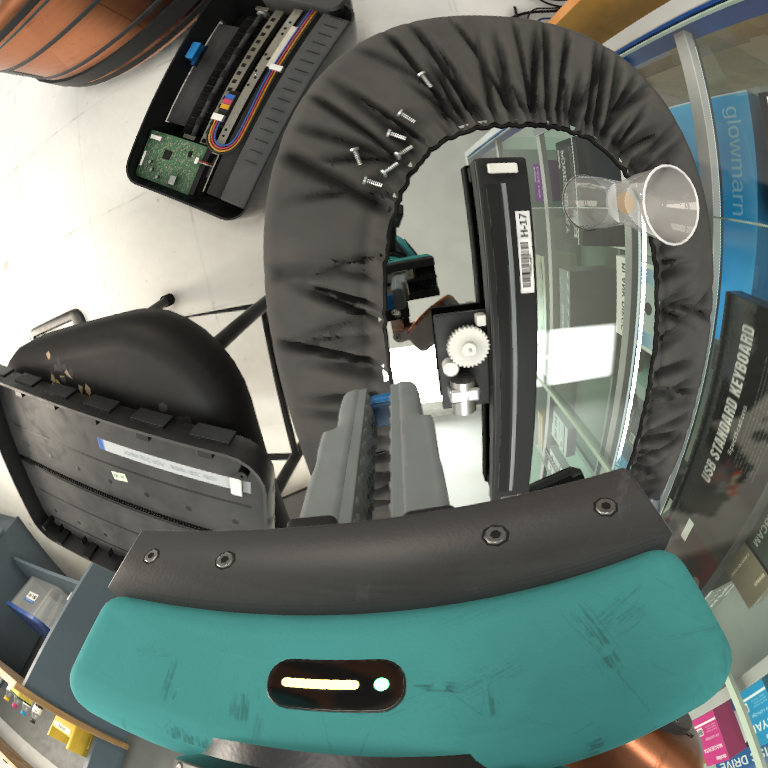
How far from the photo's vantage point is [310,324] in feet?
0.784

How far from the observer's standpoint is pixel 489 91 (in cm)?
17.1

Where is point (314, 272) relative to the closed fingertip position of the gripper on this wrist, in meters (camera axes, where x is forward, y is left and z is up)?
(0.076, 0.046, 0.083)

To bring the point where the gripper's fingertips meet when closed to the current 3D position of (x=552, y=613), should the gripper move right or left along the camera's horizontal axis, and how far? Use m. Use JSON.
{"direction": "right", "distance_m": 0.023}

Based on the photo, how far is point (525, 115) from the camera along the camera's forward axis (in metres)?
0.172

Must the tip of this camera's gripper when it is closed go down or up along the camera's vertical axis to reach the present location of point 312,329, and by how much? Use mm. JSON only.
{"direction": "up", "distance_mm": 46}

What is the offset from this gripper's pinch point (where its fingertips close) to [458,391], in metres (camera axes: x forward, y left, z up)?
(0.076, -0.048, 0.005)

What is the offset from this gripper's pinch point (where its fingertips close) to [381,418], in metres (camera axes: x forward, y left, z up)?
(-0.001, 0.001, -0.005)

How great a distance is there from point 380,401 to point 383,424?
0.013 m

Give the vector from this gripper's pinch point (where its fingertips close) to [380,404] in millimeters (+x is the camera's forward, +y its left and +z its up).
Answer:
(-7, 1, 1)

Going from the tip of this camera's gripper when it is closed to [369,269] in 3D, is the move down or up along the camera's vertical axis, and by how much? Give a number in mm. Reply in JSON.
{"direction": "up", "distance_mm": 83}

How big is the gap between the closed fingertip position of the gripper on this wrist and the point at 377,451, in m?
0.138

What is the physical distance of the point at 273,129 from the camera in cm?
46.6

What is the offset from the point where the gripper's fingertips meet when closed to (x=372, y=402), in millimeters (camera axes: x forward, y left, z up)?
(-7, 4, 2)

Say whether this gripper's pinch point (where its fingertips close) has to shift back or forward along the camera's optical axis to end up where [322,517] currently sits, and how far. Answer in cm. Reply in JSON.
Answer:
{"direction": "back", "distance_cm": 7.2}

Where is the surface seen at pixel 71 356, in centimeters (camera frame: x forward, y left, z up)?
(26.8, 31.3, 2.8)

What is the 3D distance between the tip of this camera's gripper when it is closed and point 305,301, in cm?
11.4

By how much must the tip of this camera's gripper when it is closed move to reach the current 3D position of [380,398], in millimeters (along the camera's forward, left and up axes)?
(-5, 1, 3)
